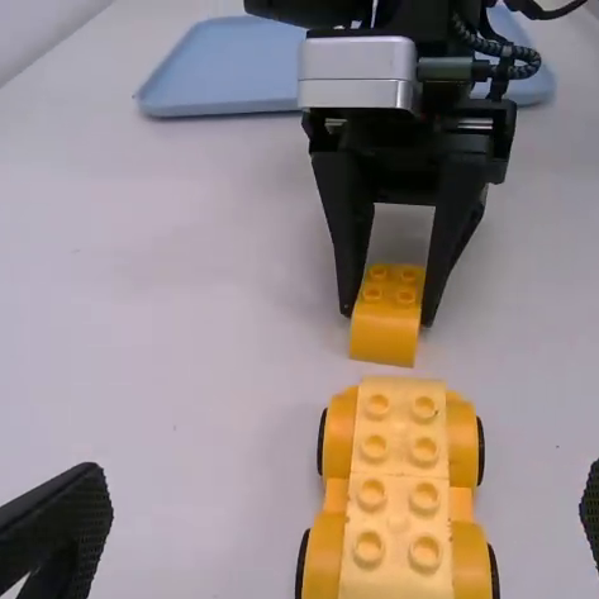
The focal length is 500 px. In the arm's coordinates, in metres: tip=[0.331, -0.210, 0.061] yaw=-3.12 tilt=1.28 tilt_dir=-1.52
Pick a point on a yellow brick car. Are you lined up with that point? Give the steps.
Yellow brick car: at (394, 538)
Where the gripper would land, going straight down: (371, 590)
Offset right in the image ≈ 0.007 m
Offset up in the image ≈ 0.014 m
Image right, in the arm's axes = (cos(yaw), sin(yaw)) = (cos(-3.12), sin(-3.12)) = (-1.000, -0.022)
Image up, in the arm's axes = (-sin(yaw), cos(yaw)) = (0.022, -1.000)
Move = offset right · image right + offset up · image up = 0.007 · (-1.000, -0.022) + 0.014 · (0.022, -1.000) = (-0.007, -0.014) m
Goal = tip + move = (0.331, -0.210) + (-0.007, -0.014) = (0.324, -0.224) m
Distance to move = √((-0.007)² + (-0.014)²) = 0.016 m
Lined up (within 0.02 m)? 0.016 < 0.02, so yes
